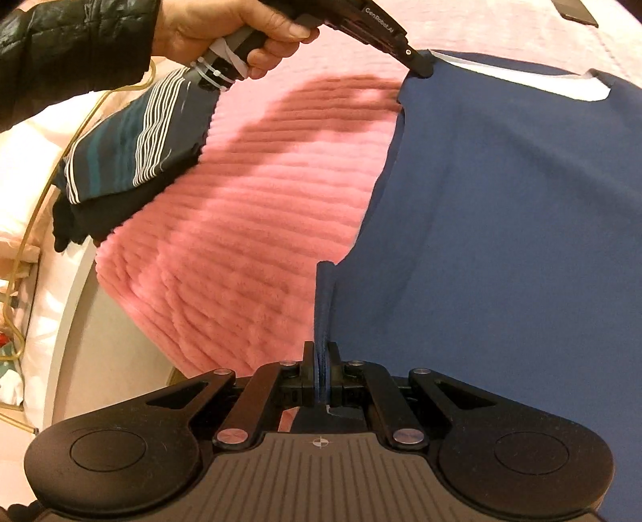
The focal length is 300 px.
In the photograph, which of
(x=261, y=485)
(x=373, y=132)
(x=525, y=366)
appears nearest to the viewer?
(x=261, y=485)

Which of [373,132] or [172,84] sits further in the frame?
[172,84]

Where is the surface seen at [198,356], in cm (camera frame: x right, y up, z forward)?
(-11.2, -7.7, 25.9)

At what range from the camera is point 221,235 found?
0.29 meters

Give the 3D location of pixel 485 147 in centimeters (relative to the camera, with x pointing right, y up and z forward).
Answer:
(12.4, 9.4, 18.3)

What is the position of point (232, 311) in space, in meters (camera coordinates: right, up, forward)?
(-0.074, -0.032, 0.252)

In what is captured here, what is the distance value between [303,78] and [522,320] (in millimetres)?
370

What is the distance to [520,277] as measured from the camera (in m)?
0.15

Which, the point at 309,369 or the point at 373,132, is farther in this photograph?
the point at 373,132

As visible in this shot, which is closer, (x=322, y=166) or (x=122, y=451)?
(x=122, y=451)

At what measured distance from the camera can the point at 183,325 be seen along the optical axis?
0.909ft

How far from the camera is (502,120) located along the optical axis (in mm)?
180

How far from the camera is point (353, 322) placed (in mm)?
179

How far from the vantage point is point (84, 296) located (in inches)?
20.81

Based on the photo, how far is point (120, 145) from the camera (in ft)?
1.25

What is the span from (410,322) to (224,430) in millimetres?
136

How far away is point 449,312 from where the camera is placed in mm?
162

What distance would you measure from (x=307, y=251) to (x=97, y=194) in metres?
0.42

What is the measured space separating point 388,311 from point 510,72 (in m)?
0.27

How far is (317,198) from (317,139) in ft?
0.24

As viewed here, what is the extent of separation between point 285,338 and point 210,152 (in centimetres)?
27.2

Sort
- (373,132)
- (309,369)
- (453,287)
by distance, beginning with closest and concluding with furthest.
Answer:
(309,369) → (453,287) → (373,132)

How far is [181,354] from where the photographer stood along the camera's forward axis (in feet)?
0.89
